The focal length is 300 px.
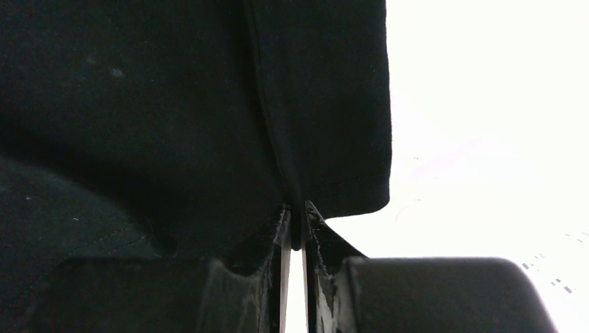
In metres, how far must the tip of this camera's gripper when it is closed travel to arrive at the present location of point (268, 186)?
0.02

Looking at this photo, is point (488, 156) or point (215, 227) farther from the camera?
point (488, 156)

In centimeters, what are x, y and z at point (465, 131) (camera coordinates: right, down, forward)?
(10.8, -2.5, 19.2)

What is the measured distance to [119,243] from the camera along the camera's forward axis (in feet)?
0.47

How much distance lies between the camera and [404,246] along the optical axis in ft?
0.79

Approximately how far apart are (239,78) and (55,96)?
68 millimetres

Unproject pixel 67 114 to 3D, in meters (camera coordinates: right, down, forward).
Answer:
(-0.087, -0.021, 0.113)

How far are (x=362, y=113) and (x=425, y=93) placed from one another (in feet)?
0.12

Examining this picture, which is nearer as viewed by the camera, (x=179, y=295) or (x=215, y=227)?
(x=179, y=295)

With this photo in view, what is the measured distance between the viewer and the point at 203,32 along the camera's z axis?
0.12 m

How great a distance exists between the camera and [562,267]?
381 mm

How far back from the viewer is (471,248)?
31.2cm

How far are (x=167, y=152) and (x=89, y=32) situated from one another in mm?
52

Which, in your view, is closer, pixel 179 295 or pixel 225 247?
pixel 179 295

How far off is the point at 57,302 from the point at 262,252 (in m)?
0.06

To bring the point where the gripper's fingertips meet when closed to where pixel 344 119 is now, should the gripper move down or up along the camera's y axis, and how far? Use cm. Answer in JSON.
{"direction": "up", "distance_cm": 4.4}

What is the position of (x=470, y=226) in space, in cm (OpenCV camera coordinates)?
(16.4, 5.4, 28.3)

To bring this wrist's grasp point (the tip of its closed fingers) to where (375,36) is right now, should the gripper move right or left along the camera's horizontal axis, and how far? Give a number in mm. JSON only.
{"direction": "right", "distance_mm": 35}

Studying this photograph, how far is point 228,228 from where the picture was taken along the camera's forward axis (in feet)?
0.54

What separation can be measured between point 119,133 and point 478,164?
0.23 m

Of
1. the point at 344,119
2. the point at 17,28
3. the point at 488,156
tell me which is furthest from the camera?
the point at 488,156

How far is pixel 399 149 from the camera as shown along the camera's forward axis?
17.3 centimetres

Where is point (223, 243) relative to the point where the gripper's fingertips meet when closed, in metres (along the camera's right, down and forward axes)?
(-0.041, 0.023, 0.019)

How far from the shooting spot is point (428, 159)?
19.1cm

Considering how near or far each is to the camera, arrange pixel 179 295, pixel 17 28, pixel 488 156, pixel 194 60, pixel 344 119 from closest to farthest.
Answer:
pixel 179 295, pixel 17 28, pixel 194 60, pixel 344 119, pixel 488 156

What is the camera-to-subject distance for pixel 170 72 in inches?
4.68

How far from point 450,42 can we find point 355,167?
3.04 inches
